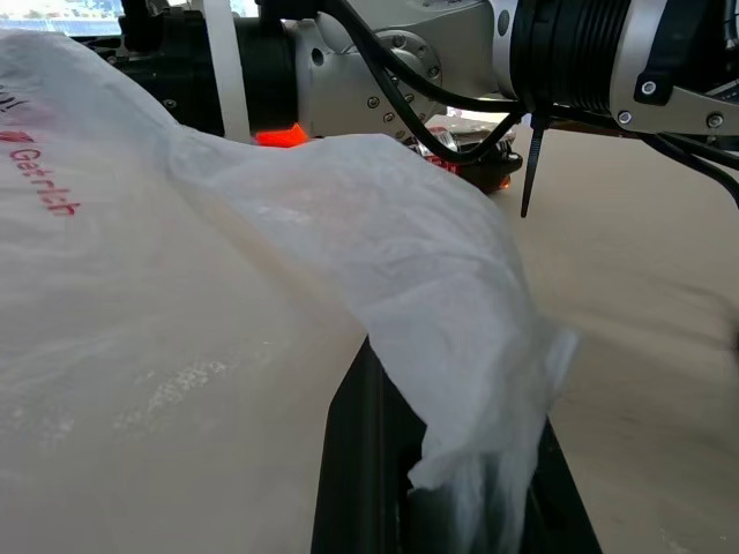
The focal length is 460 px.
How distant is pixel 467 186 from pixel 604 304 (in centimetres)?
21.7

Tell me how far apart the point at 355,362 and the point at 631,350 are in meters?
0.216

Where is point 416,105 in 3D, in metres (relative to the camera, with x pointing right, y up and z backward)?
(0.019, 0.073, -0.192)

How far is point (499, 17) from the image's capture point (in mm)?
182

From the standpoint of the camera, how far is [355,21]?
163mm

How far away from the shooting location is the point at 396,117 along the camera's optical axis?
0.642ft

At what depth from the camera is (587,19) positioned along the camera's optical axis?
0.525 ft

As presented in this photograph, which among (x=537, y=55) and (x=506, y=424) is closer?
(x=506, y=424)

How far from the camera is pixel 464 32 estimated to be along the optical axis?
0.610ft

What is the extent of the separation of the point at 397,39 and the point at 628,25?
0.267 feet

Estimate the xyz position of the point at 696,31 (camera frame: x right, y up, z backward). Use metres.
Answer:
(0.104, 0.079, -0.144)

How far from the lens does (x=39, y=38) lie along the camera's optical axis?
0.143 meters

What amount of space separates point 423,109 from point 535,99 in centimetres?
4.6

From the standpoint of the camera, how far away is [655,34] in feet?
0.490

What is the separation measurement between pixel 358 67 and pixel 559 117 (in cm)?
8.7

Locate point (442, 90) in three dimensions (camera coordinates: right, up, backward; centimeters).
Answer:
(3.0, 7.8, -18.7)

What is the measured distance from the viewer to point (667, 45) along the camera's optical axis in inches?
5.83

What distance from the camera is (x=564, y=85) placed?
177 millimetres

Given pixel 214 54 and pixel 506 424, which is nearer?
pixel 506 424

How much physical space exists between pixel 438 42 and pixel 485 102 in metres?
0.033

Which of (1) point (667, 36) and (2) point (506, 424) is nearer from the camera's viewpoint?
(2) point (506, 424)
